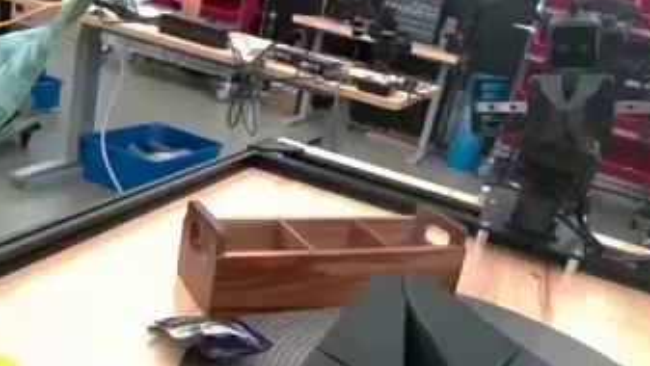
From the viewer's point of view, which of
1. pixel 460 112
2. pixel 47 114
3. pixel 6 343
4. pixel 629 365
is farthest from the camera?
pixel 460 112

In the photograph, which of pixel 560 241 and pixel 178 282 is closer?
pixel 178 282

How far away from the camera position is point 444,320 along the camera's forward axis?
3.31 inches

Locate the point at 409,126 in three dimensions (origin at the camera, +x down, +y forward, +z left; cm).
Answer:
(-42.6, 470.9, -64.3)

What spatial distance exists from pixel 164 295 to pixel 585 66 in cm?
41.8

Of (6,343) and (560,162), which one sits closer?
(6,343)

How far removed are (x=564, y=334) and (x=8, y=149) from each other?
3.089m

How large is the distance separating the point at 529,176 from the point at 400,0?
13.923ft

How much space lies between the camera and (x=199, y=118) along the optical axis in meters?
3.819

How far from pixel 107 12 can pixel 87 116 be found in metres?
0.733

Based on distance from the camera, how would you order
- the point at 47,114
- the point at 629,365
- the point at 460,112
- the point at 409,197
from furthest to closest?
the point at 460,112 > the point at 47,114 > the point at 409,197 > the point at 629,365

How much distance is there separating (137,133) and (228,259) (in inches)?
113.79

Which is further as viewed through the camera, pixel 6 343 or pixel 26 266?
pixel 26 266

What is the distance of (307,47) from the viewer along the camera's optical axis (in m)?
4.953

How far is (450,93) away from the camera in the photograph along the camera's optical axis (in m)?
4.625

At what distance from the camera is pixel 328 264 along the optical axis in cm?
49.6

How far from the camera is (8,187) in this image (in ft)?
8.724

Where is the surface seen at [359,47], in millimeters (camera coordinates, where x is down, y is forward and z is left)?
(-1015, 4699, -264)

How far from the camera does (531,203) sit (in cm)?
73.1

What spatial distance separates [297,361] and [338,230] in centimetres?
16.6

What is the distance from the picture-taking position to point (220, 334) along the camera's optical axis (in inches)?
15.51

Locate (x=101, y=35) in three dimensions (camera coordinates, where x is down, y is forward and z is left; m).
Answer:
(-0.658, 2.832, 0.998)

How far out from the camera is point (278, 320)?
47.4cm
